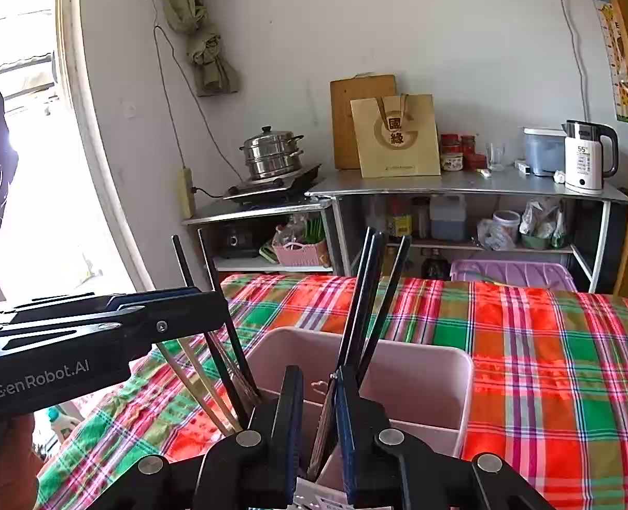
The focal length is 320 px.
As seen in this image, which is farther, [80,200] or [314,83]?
[314,83]

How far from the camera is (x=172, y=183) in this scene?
1.35 m

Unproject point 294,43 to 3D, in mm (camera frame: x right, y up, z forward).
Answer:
(-94, 1060, 1335)

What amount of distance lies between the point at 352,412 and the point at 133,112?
1.47 meters

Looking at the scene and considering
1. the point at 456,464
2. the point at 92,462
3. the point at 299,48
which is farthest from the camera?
the point at 299,48

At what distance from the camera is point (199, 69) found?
141.0 centimetres

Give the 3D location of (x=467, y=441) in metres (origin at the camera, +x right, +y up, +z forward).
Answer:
(0.145, -0.170, 0.235)

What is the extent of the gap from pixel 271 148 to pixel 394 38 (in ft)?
2.52

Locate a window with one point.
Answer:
(46, 181)

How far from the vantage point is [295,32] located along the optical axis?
4.276 ft

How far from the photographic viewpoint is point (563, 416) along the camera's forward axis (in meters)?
0.22

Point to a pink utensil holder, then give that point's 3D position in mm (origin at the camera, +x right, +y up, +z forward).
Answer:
(422, 384), at (74, -85, 193)

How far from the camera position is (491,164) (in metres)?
1.14

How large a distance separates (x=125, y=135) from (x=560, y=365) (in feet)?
4.97

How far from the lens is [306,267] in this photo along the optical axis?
1295 mm

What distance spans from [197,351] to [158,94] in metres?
1.30

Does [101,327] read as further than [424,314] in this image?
No

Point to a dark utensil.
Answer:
[326, 415]

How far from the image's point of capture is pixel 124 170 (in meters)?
1.13

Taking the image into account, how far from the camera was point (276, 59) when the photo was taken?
1.40 m
